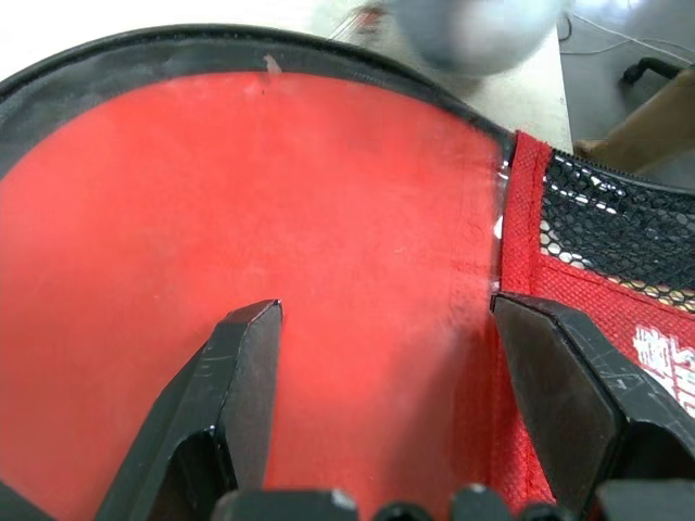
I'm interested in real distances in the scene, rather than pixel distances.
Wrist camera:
### Give an estimate of the distance between pixel (405, 430) and pixel (74, 274). No need to be exact.
4 inches.

### depth from camera for pixel (645, 361)
No need to be exact.
4 inches.

### Depth estimate for pixel (54, 216), please. No need to be exact.
4 inches.

